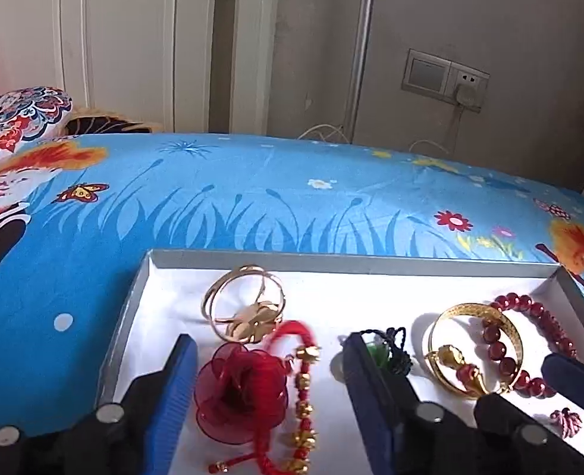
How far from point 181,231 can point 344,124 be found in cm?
48.8

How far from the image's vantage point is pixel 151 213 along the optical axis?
0.268 meters

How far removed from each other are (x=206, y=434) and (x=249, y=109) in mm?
648

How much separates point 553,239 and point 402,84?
1.514 feet

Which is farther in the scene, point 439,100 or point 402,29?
point 439,100

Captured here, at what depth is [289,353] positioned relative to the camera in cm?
17.4

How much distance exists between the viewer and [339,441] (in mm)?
146

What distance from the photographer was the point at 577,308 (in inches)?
8.00

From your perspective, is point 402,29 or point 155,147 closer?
point 155,147

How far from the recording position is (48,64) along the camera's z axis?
0.693 metres

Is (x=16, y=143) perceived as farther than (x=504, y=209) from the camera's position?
Yes

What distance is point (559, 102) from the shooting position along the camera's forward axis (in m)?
0.593

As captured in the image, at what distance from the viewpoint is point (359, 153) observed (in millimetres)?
391

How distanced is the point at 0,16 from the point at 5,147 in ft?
2.006

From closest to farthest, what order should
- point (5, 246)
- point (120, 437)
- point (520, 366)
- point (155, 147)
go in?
1. point (120, 437)
2. point (520, 366)
3. point (5, 246)
4. point (155, 147)

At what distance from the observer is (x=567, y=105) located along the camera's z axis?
1.938 ft

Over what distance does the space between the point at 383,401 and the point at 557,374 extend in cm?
11.4

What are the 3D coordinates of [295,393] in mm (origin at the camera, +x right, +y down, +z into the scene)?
(2, 71, 158)

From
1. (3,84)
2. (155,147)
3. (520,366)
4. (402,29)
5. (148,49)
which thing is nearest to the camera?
(520,366)

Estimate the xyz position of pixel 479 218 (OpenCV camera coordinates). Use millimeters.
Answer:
(185, -20, 328)

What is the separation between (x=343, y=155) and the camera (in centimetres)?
38.1

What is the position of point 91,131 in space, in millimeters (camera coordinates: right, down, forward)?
(-384, -210, 612)
